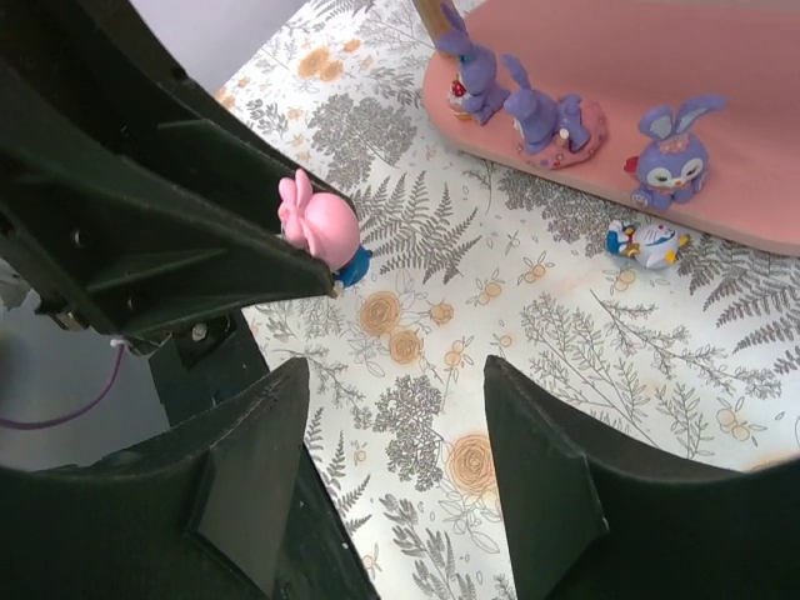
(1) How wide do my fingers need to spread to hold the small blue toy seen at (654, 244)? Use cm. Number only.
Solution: 2.5
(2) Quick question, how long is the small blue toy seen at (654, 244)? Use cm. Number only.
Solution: 4.5
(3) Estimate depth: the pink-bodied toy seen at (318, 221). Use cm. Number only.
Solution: 16.3
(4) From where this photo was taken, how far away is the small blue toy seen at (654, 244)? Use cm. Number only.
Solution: 30.6
